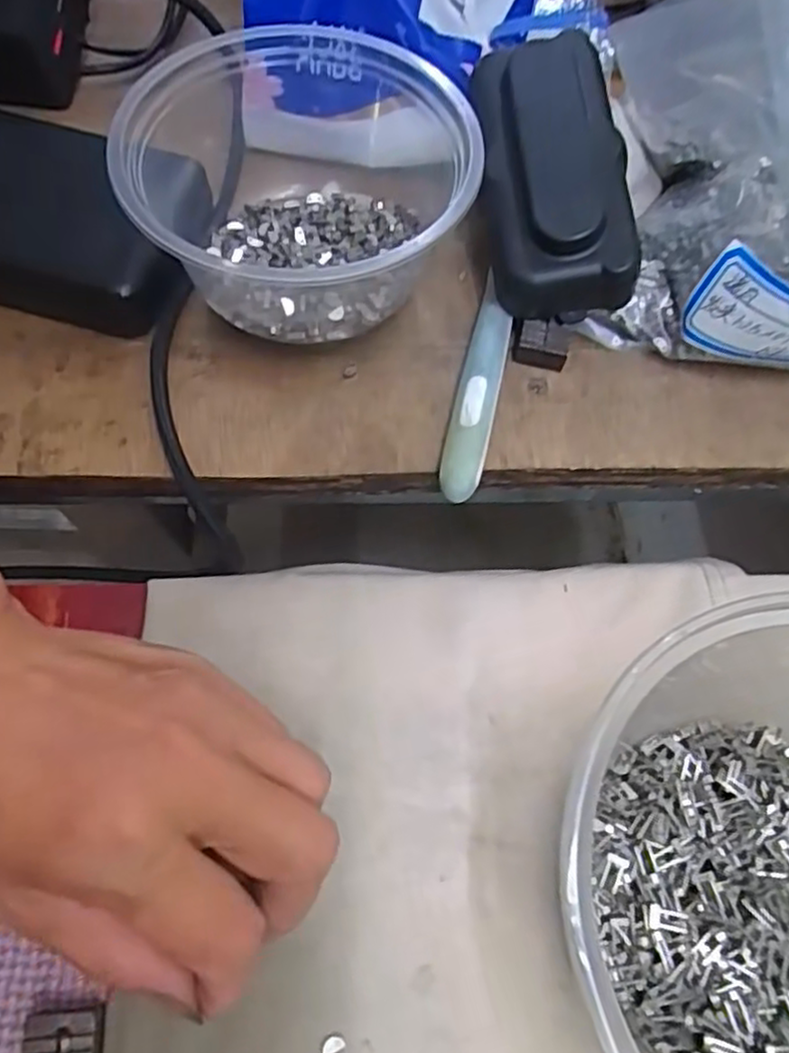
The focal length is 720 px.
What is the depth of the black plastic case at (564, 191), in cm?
25.6
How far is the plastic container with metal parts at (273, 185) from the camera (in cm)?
25.7
